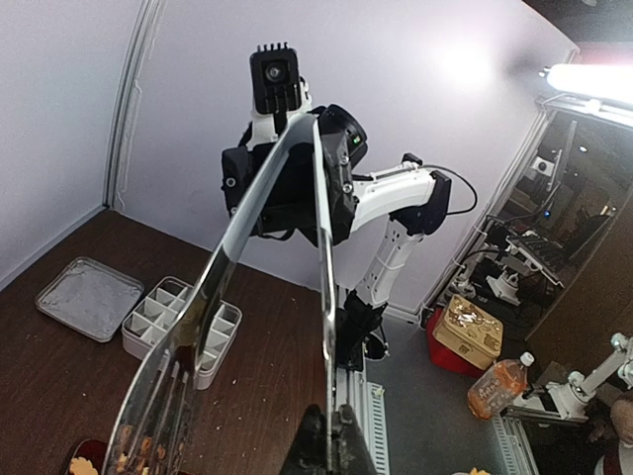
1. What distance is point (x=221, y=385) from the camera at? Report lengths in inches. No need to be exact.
The camera is 22 inches from point (x=221, y=385).
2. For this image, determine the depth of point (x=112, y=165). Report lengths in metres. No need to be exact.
I'd say 0.80 metres.
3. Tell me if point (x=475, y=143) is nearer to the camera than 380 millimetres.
No.
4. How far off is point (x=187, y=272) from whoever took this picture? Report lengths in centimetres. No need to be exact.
Roughly 76 centimetres.
